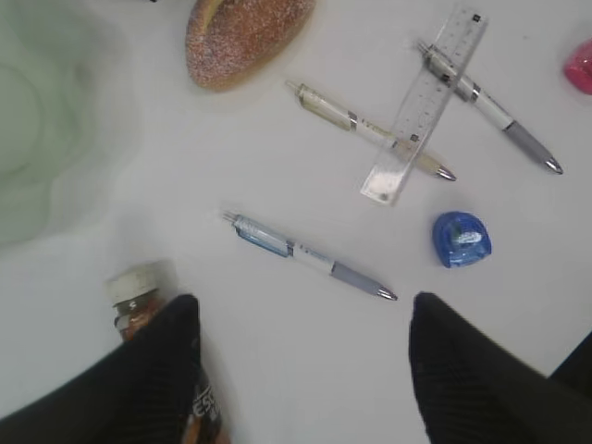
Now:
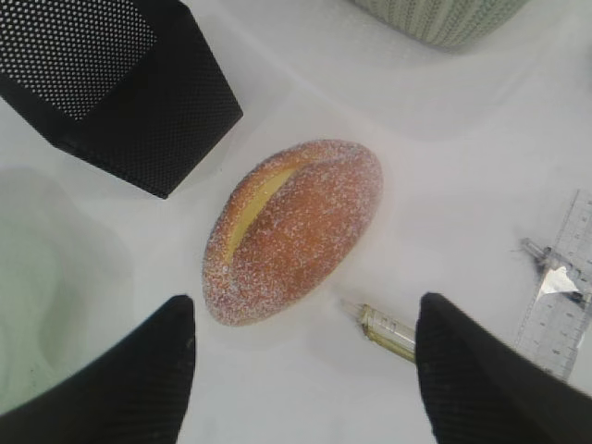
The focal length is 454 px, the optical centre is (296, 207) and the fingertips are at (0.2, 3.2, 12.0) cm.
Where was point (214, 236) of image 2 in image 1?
[193, 14]
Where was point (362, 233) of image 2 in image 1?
[299, 17]
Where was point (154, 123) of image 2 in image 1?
out of view
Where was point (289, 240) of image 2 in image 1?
[245, 11]
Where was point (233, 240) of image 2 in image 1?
[207, 14]
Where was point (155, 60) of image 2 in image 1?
out of view
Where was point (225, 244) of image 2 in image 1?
[202, 18]
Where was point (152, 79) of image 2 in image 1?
out of view
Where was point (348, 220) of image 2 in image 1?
[287, 2]
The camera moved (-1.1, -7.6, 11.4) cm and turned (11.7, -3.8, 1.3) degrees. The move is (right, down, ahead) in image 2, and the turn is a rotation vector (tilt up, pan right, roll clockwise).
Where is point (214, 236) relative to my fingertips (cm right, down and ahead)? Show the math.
Same point in image 1: (193, 14)
Lens distortion: small
With the camera's turn undone = (193, 14) rotated by (-11.7, 3.8, -1.3) degrees = (227, 120)
Parallax in y = 120 - 236 = -116 px
Pixels from centre = 120 - 207 = -87 px
Depth = (focal length * move down - pixels from centre * move ahead) / parallax = (454 * (-7.6) - (-87) * 11.4) / (-116) = (-3450.4 - (-991.8)) / (-116) = -2458.6 / (-116) = 21.2 cm
Right of the camera = (x - centre x) * depth / focal length = (214 - 296) * 21.2 / 454 = -3.8 cm
Down from the camera = (y - centre y) * depth / focal length = (236 - 207) * 21.2 / 454 = 1.4 cm
From the fingertips = (right, down, depth) - fingertips = (-3.8, 1.4, 21.2) - (0.2, 3.2, 12.0) = (-4.0, -1.8, 9.2) cm
Is that point where the fingertips would close? no
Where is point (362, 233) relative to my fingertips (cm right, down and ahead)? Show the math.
Same point in image 1: (299, 17)
Lens distortion: small
With the camera's turn undone = (299, 17) rotated by (-11.7, 3.8, -1.3) degrees = (325, 118)
Parallax in y = 118 - 233 = -115 px
Pixels from centre = 118 - 207 = -89 px
Depth = (focal length * move down - pixels from centre * move ahead) / parallax = (454 * (-7.6) - (-89) * 11.4) / (-115) = (-3450.4 - (-1014.6)) / (-115) = -2435.8 / (-115) = 21.2 cm
Right of the camera = (x - centre x) * depth / focal length = (362 - 296) * 21.2 / 454 = 3.1 cm
Down from the camera = (y - centre y) * depth / focal length = (233 - 207) * 21.2 / 454 = 1.2 cm
From the fingertips = (right, down, depth) - fingertips = (3.1, 1.2, 21.2) - (0.2, 3.2, 12.0) = (2.9, -2.0, 9.2) cm
Is that point where the fingertips would close? no
